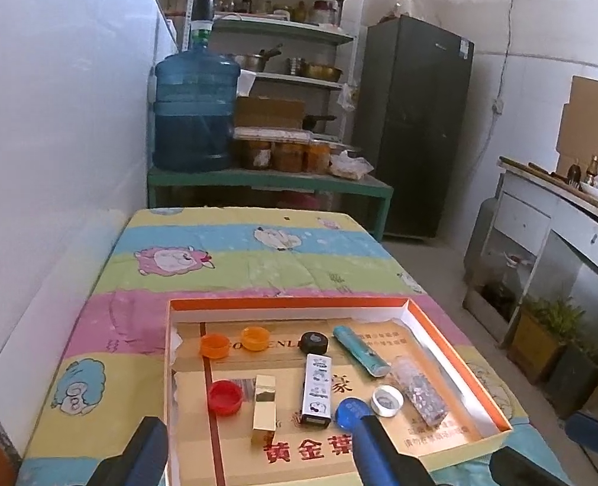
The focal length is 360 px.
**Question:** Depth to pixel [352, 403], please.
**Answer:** 29.0 centimeters.

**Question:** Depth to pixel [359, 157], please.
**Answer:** 129.2 centimeters.

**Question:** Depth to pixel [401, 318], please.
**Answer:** 45.6 centimeters.

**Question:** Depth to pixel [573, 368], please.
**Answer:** 98.6 centimeters.

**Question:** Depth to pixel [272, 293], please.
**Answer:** 47.5 centimeters.

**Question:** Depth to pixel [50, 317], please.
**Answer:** 29.4 centimeters.

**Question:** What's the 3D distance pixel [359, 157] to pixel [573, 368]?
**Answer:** 109.5 centimeters.

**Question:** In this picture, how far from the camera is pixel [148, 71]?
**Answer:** 89.8 centimeters.

